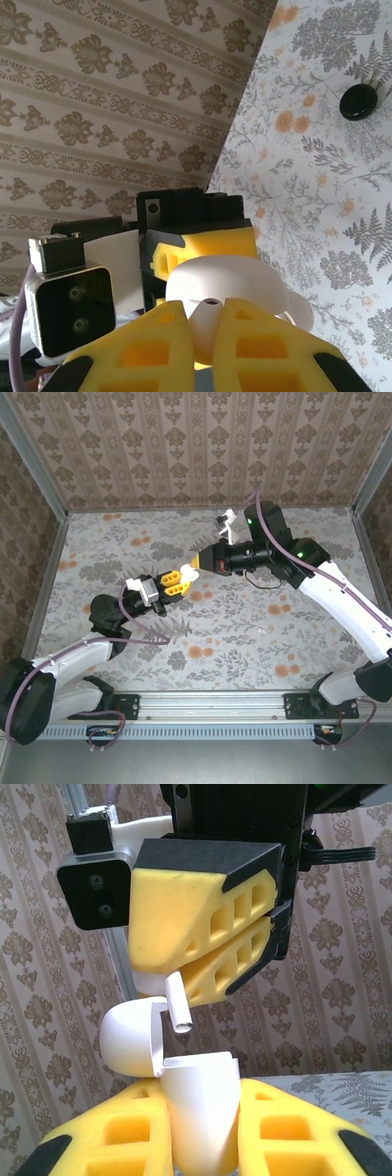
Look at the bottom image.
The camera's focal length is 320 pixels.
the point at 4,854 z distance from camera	66.3 cm
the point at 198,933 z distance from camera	10.3 cm
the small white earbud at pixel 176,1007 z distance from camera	9.7 cm
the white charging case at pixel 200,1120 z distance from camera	7.0 cm
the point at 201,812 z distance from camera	14.9 cm
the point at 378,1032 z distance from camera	68.1 cm
